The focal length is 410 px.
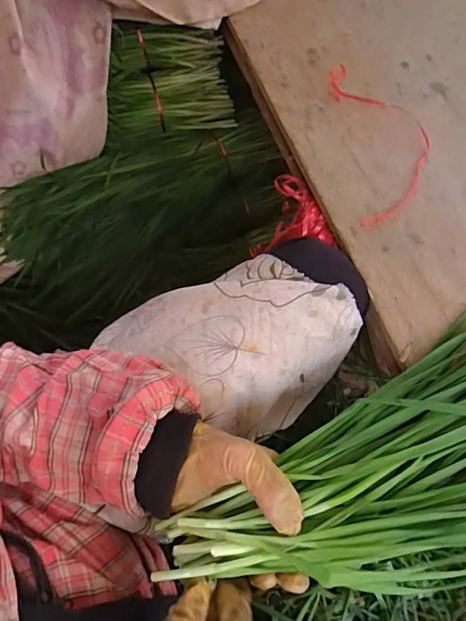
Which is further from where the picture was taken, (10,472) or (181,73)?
(181,73)

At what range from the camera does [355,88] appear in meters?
0.504

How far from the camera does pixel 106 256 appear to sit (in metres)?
0.649

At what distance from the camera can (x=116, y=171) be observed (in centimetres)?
64.2

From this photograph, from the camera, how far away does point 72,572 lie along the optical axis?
0.922 ft

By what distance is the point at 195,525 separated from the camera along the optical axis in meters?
0.261

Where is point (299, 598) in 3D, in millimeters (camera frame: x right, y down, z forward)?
(71, 305, 430)

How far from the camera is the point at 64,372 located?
0.311m

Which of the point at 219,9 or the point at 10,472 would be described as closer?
the point at 10,472

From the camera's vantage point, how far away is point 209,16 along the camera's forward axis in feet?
1.838

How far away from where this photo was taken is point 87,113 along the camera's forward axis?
594 millimetres

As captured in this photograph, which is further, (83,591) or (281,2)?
(281,2)

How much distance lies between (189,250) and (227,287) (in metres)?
0.354

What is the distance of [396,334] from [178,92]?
19.97 inches

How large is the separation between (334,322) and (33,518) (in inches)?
10.62

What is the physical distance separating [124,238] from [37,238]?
0.124 metres

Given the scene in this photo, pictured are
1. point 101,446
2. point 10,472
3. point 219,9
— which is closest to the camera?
point 101,446

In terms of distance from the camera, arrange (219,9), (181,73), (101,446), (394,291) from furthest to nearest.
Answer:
1. (181,73)
2. (219,9)
3. (394,291)
4. (101,446)

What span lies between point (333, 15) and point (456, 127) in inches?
9.50

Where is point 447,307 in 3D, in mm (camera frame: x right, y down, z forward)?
(194, -3, 370)

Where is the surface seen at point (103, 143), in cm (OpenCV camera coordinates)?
(-19.4, -25.0, 63.4)

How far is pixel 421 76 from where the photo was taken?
0.514 meters

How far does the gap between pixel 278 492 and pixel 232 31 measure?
1.938 feet
